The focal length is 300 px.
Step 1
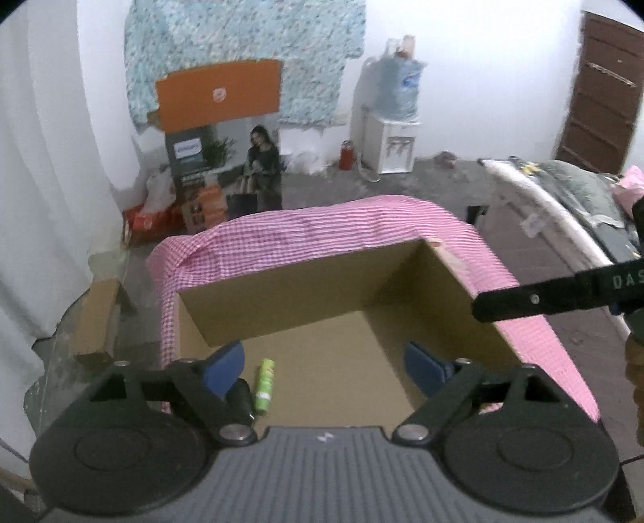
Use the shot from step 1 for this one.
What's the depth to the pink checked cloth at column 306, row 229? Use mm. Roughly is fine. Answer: 533
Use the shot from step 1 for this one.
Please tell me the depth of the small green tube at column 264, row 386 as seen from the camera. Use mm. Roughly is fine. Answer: 334
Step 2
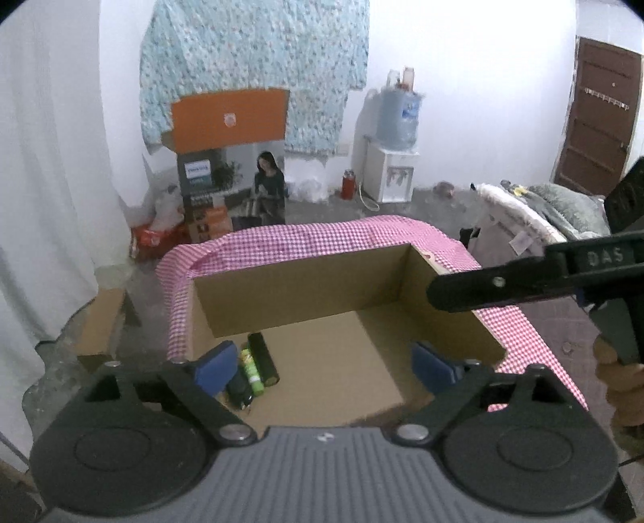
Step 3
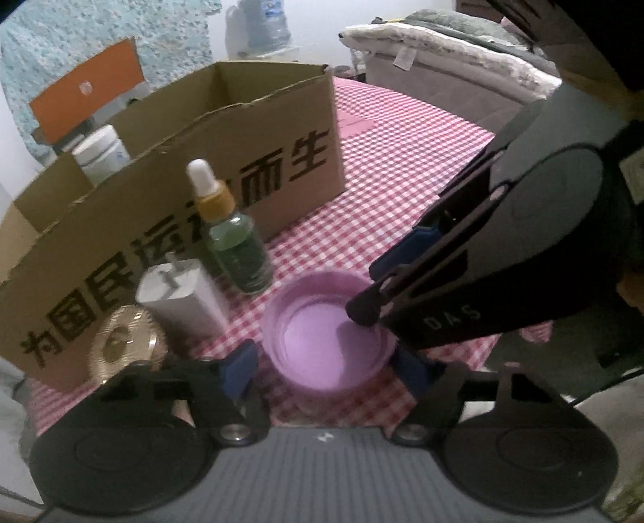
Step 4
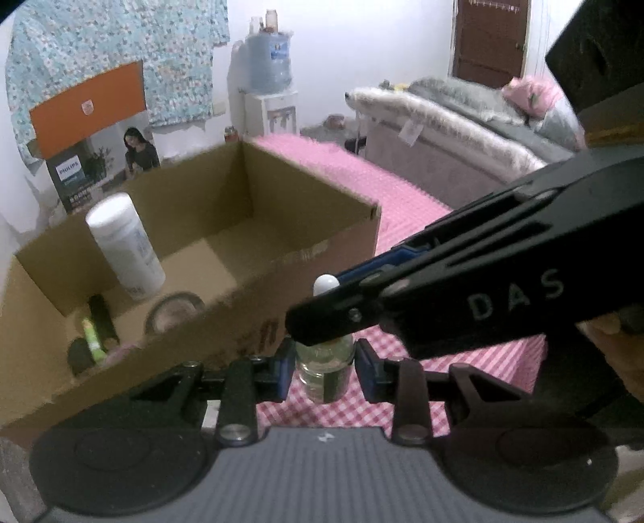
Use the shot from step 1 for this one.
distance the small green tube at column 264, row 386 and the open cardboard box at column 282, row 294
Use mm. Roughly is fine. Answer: 110
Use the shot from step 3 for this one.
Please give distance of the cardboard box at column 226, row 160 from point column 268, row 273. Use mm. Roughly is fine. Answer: 80
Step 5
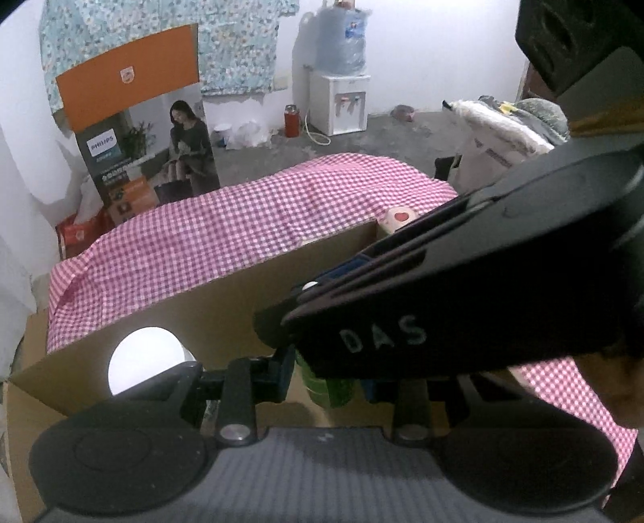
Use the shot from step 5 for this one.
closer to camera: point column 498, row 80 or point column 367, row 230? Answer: point column 367, row 230
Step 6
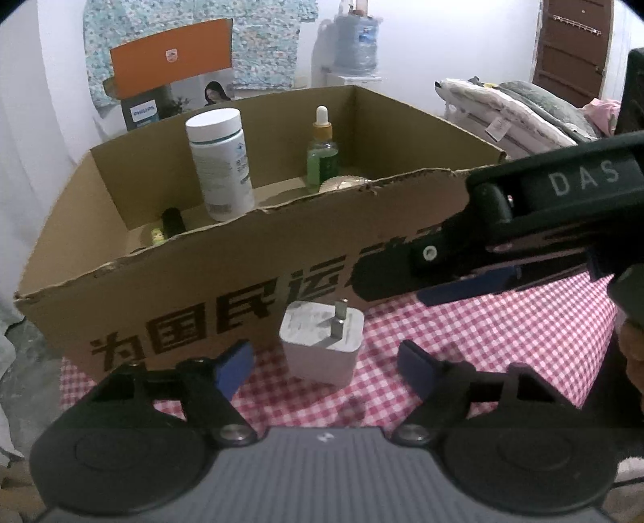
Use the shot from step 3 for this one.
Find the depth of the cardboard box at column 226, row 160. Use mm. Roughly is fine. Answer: 167
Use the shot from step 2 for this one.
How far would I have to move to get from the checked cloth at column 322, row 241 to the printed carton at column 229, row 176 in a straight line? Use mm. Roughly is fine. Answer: 746
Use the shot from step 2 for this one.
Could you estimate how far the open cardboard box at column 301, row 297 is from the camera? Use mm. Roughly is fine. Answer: 423
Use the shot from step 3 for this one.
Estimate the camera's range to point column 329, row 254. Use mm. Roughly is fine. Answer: 222
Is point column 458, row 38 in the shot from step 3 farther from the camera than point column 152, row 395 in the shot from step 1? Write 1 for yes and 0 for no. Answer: 1
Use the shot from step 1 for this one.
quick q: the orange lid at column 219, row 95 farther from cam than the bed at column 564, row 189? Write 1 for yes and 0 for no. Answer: 1
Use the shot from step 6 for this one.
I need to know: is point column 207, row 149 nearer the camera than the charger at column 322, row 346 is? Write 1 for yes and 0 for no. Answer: 0
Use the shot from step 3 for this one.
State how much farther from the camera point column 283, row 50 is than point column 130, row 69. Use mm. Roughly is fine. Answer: 631
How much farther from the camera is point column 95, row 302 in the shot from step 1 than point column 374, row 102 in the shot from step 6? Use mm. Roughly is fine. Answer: 547
